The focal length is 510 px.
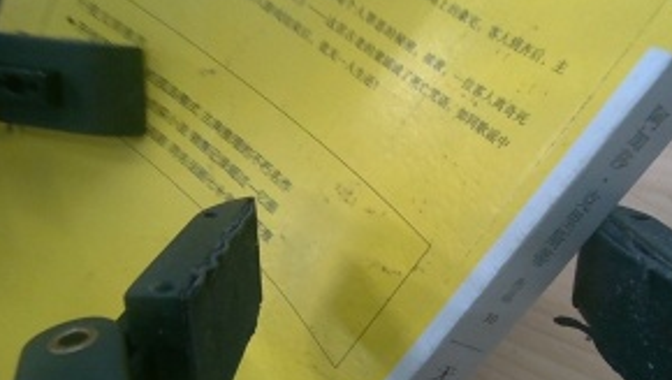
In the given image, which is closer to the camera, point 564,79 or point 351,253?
point 564,79

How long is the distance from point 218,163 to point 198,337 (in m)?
0.072

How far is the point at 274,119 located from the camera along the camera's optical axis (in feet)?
0.408

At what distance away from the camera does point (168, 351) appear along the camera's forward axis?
0.209 ft

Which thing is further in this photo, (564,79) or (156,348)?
(564,79)

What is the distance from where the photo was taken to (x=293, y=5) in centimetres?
12.3

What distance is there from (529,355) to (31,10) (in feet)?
0.710

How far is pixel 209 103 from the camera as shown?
13.3cm

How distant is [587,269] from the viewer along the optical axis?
86mm

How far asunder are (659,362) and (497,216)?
0.118 feet

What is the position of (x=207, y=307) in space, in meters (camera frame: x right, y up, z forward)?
(-0.017, -0.016, 0.068)

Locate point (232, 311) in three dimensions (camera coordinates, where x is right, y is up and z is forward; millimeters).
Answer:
(-16, -19, 78)

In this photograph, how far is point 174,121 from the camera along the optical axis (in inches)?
5.41

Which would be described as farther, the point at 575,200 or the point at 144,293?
the point at 575,200

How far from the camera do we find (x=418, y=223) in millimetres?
104

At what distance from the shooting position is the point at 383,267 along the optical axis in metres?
0.107

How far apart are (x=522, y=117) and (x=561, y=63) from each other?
0.012 meters

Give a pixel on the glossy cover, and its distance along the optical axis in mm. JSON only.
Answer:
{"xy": [267, 123], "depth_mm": 125}
